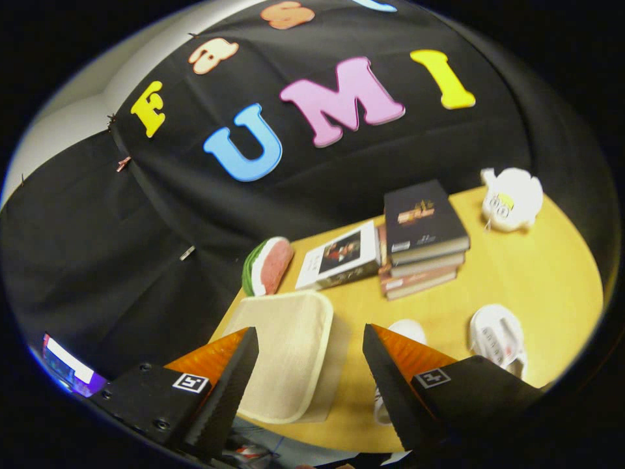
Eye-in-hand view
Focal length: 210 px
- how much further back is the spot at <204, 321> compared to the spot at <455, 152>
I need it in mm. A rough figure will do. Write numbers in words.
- Three hundred sixty-two millimetres
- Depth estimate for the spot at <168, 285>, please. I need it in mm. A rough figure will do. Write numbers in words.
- Eight hundred eighty-seven millimetres
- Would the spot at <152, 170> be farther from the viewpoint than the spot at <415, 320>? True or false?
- True
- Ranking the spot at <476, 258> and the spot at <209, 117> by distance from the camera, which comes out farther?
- The spot at <209, 117>
